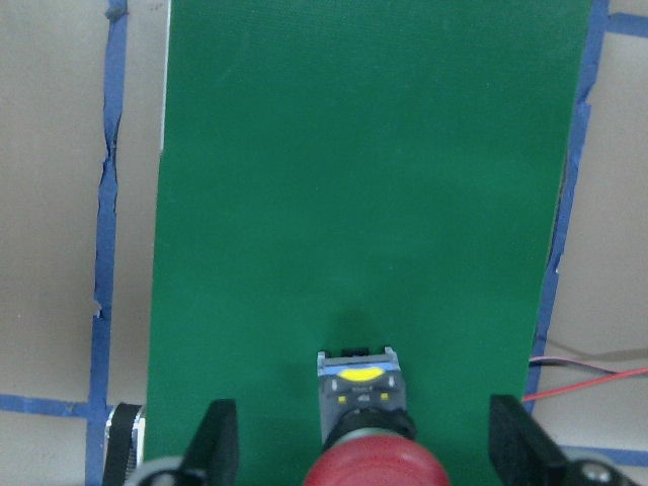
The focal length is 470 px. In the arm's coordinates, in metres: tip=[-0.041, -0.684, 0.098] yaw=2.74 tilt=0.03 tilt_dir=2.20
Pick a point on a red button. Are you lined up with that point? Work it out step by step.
Red button: pixel (375, 460)
Going straight down, the gripper lands at: (361, 416)
Offset right in the picture ≈ 0.002 m
Offset up in the picture ≈ -0.001 m
Picture right, in the arm's axes = (cos(yaw), sin(yaw)) = (cos(2.74), sin(2.74)) = (-0.920, 0.391)
Picture up, in the arm's axes = (-sin(yaw), cos(yaw)) = (-0.391, -0.920)
Move = offset right · picture right + offset up · picture up = 0.002 · (-0.920, 0.391) + (-0.001) · (-0.391, -0.920) = (-0.001, 0.002) m
New position = tip + move = (-0.041, -0.684) + (-0.001, 0.002) = (-0.042, -0.682) m
Length of the move = √((-0.001)² + 0.002²) = 0.002 m
Lined up (within 0.02 m)? 0.002 < 0.02, so yes
